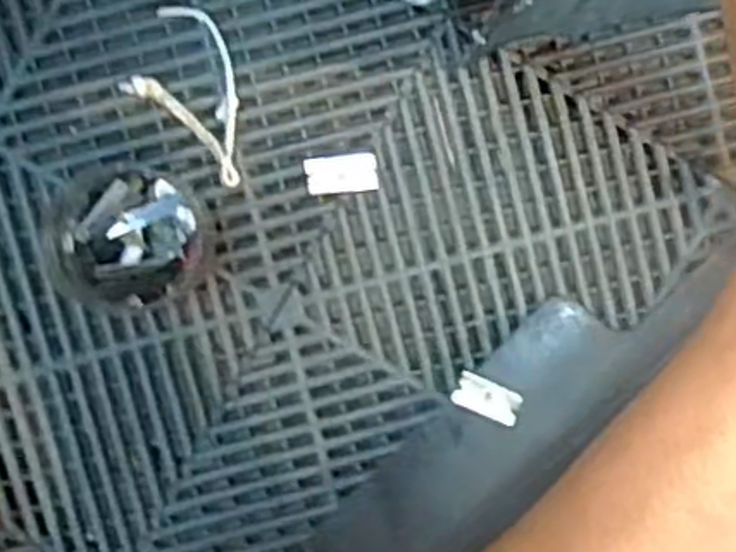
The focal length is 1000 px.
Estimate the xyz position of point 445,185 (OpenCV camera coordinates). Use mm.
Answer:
(46, -54, 597)

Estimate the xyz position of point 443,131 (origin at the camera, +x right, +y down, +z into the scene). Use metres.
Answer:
(0.045, -0.086, 0.596)

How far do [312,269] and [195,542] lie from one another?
0.181 meters

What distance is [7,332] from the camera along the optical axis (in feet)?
1.967

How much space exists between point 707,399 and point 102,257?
16.67 inches

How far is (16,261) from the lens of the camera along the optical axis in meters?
0.595

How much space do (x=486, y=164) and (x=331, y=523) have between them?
23.8cm

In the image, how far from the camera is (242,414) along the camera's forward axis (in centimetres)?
60.7

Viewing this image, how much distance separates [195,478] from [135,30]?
267 millimetres

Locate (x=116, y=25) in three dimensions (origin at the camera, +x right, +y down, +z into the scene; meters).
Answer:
(-0.146, -0.146, 0.586)

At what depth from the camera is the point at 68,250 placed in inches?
22.32

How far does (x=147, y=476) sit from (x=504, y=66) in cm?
32.5

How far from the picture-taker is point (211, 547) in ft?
2.008

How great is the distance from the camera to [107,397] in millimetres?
606

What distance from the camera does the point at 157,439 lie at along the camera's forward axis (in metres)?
0.604

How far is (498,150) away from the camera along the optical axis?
598mm

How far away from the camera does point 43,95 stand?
1.949ft

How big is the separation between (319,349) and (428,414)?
0.078 m
